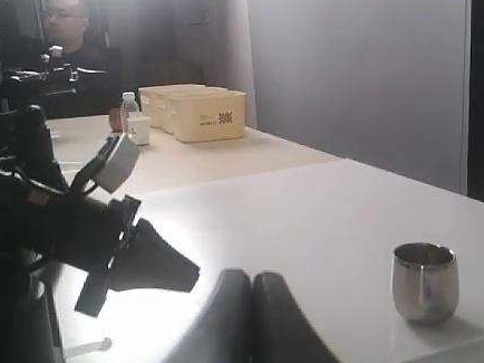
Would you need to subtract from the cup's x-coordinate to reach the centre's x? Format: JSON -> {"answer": "yes"}
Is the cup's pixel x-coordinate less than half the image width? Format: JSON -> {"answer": "no"}
